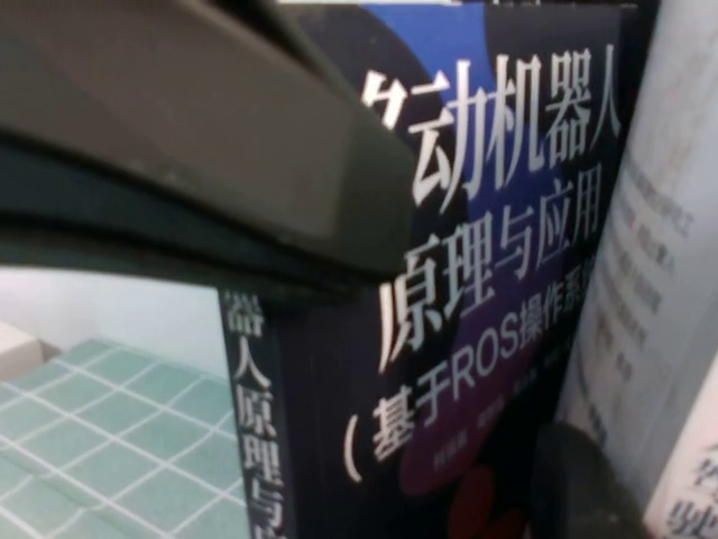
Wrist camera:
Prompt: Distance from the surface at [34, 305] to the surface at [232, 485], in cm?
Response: ~31.8 cm

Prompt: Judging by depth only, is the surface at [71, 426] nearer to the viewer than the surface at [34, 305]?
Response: yes

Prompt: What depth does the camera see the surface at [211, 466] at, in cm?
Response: The camera is 40.6 cm from the surface at [211, 466].

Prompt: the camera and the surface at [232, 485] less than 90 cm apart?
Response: yes

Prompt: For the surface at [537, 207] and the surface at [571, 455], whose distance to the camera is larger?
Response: The surface at [537, 207] sits farther back.

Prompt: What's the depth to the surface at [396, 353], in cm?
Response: The camera is 11.6 cm from the surface at [396, 353].

